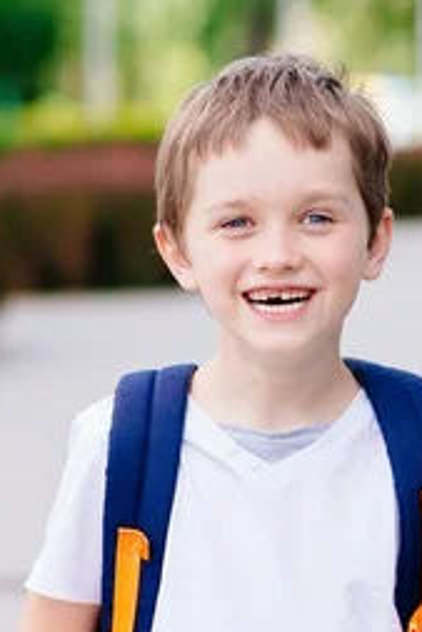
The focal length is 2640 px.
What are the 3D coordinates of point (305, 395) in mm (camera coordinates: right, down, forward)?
(87, 73, 2404)

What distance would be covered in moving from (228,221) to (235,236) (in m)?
0.02

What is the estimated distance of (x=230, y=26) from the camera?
6033 centimetres

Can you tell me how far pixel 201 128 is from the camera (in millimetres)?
2340

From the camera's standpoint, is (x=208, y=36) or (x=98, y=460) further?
(x=208, y=36)

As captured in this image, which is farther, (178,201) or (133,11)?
(133,11)

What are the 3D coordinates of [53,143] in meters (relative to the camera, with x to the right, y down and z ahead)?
(-2.04, -2.24, 34.34)

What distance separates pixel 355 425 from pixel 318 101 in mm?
297

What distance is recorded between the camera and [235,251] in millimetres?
2319

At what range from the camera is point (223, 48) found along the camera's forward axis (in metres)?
61.7

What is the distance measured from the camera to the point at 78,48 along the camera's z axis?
62315 millimetres

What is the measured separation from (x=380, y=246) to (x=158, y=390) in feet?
0.80

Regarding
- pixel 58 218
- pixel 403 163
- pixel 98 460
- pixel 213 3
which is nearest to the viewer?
pixel 98 460

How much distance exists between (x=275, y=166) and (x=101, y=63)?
1817 inches

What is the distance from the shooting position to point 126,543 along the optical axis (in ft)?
7.71

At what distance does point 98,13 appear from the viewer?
165 ft

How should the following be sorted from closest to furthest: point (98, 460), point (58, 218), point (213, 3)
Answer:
point (98, 460) < point (58, 218) < point (213, 3)

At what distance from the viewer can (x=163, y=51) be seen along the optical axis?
60.7 metres

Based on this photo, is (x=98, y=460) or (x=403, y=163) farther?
(x=403, y=163)

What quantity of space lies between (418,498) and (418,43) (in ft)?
224

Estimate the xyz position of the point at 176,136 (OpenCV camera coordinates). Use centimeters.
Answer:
(-3, -16, 237)

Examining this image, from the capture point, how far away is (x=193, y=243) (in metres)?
2.36

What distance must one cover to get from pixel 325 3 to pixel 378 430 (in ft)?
209
